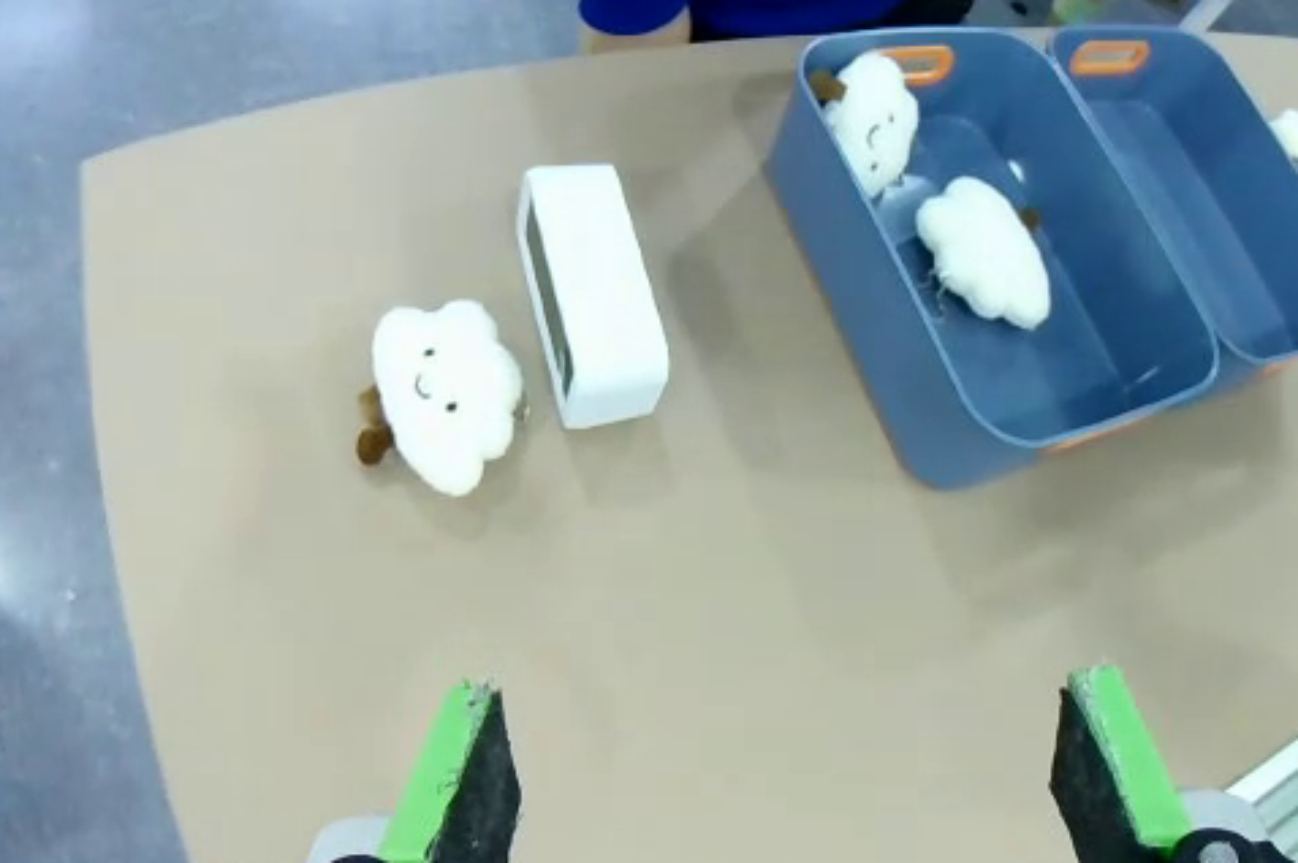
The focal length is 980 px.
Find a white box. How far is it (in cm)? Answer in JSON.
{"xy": [590, 291], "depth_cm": 47.4}
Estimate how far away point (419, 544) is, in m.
0.470
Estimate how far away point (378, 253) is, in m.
0.521
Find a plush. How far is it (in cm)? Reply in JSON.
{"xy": [870, 101], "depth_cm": 57.9}
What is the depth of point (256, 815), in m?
0.393
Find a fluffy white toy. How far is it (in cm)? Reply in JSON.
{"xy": [989, 261], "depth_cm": 58.9}
